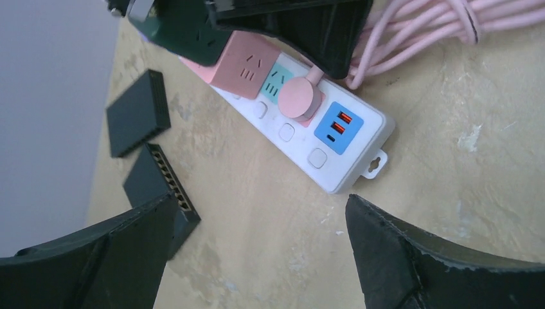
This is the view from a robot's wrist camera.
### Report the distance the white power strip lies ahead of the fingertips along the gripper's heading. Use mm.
78 mm

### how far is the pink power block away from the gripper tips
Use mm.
152 mm

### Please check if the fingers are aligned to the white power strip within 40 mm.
nope

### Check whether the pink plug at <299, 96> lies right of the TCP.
yep

